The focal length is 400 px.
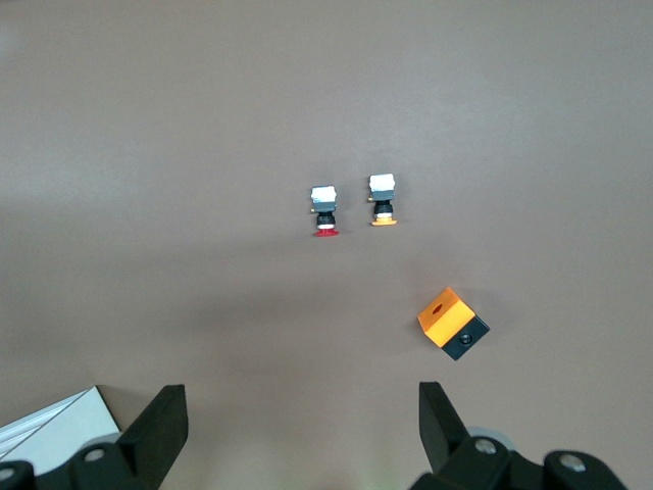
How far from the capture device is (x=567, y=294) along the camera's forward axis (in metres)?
0.628

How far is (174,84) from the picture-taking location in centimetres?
61.7

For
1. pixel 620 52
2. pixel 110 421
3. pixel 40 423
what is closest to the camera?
pixel 620 52

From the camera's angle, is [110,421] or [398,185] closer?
[398,185]

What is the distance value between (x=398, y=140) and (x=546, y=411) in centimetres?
51.8

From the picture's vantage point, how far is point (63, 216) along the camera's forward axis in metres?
0.665

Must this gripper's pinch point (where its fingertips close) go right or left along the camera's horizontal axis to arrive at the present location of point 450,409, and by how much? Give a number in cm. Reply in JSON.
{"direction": "right", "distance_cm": 5.0}

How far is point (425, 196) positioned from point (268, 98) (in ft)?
0.945

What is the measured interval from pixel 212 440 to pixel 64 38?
71.9cm

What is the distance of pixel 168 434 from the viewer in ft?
0.446

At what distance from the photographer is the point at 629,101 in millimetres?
575

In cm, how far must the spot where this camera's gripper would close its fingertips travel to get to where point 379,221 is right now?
45.9

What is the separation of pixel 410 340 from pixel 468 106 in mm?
381

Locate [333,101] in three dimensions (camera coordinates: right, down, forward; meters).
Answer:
(0.007, -0.222, 0.605)

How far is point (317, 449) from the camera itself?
70.5 cm

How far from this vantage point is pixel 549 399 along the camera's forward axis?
2.163 feet

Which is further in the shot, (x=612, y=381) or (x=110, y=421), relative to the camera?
(x=110, y=421)

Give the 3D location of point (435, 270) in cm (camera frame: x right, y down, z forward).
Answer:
(17.1, 3.8, 63.7)

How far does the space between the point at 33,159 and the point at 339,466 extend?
29.40 inches

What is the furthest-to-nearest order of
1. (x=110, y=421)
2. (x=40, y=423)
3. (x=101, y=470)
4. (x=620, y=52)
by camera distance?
(x=110, y=421)
(x=40, y=423)
(x=620, y=52)
(x=101, y=470)

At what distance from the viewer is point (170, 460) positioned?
0.445ft

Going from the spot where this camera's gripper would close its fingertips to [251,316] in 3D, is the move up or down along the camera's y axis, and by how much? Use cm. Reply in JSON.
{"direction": "down", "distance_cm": 6.0}

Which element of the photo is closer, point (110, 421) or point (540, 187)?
point (540, 187)

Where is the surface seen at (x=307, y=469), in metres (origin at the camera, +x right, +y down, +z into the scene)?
(-0.039, 0.404, 0.713)

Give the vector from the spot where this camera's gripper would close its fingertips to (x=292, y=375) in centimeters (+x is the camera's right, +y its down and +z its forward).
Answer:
(-5.2, 16.3, 52.0)

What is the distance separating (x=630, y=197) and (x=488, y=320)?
28.3 cm

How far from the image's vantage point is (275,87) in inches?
23.91
